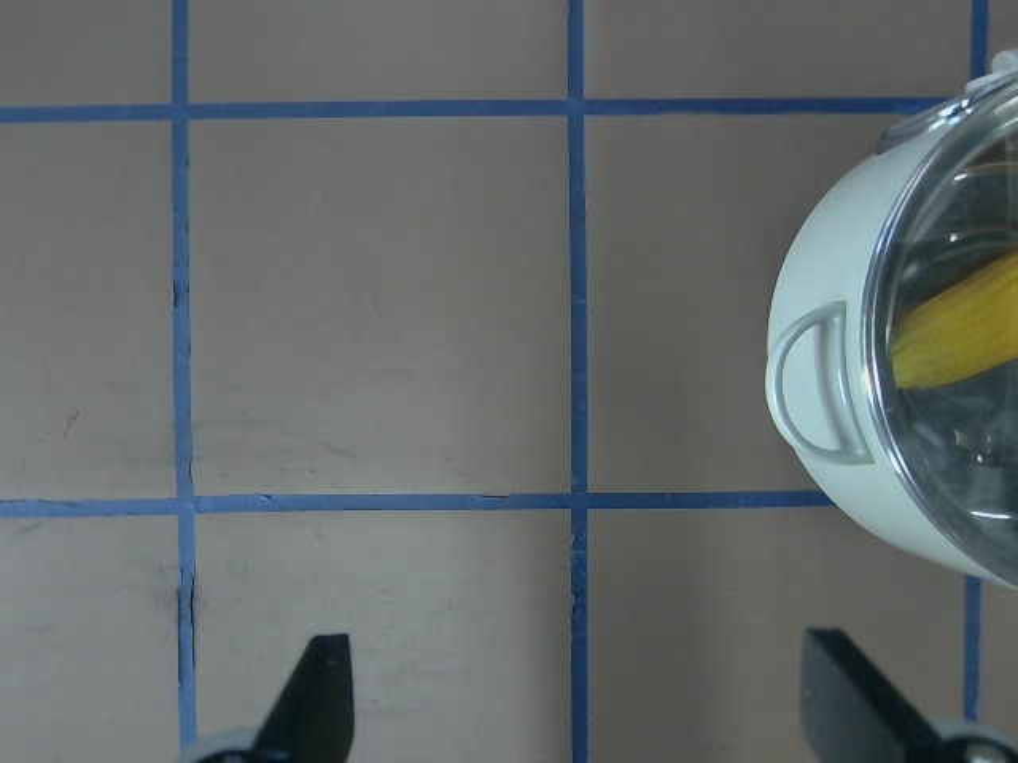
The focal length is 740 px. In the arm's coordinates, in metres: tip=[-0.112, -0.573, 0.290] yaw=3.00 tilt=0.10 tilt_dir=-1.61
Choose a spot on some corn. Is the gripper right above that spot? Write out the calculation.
Corn: at (959, 334)
Spot straight below the gripper: (539, 478)
Offset right in the picture ≈ 0.204 m
Offset up in the picture ≈ 0.081 m
Picture right, in the arm's axes = (cos(yaw), sin(yaw)) = (cos(3.00), sin(3.00)) = (-0.990, 0.141)
Picture up, in the arm's axes = (-sin(yaw), cos(yaw)) = (-0.141, -0.990)
Move = offset right × picture right + offset up × picture up = 0.204 × (-0.990, 0.141) + 0.081 × (-0.141, -0.990) = (-0.213, -0.051) m
Goal = tip + move = (-0.112, -0.573) + (-0.213, -0.051) = (-0.325, -0.624) m
Length of the move = √((-0.213)² + (-0.051)²) = 0.219 m
Lined up (within 0.02 m)? 0.219 ≥ 0.02, so no
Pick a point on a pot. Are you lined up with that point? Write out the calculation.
Pot: at (882, 420)
Spot straight below the gripper: (539, 478)
Offset right in the picture ≈ 0.141 m
Offset up in the picture ≈ 0.041 m
Picture right, in the arm's axes = (cos(yaw), sin(yaw)) = (cos(3.00), sin(3.00)) = (-0.990, 0.141)
Picture up, in the arm's axes = (-sin(yaw), cos(yaw)) = (-0.141, -0.990)
Move = offset right × picture right + offset up × picture up = 0.141 × (-0.990, 0.141) + 0.041 × (-0.141, -0.990) = (-0.145, -0.021) m
Goal = tip + move = (-0.112, -0.573) + (-0.145, -0.021) = (-0.257, -0.594) m
Length of the move = √((-0.145)² + (-0.021)²) = 0.147 m
Lined up (within 0.02 m)? 0.147 ≥ 0.02, so no
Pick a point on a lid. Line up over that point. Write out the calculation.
Lid: at (942, 282)
Spot straight below the gripper: (539, 478)
Offset right in the picture ≈ 0.212 m
Offset up in the picture ≈ 0.110 m
Picture right, in the arm's axes = (cos(yaw), sin(yaw)) = (cos(3.00), sin(3.00)) = (-0.990, 0.141)
Picture up, in the arm's axes = (-sin(yaw), cos(yaw)) = (-0.141, -0.990)
Move = offset right × picture right + offset up × picture up = 0.212 × (-0.990, 0.141) + 0.110 × (-0.141, -0.990) = (-0.225, -0.079) m
Goal = tip + move = (-0.112, -0.573) + (-0.225, -0.079) = (-0.337, -0.652) m
Length of the move = √((-0.225)² + (-0.079)²) = 0.238 m
Lined up before moving (within 0.02 m)? 0.238 ≥ 0.02, so no
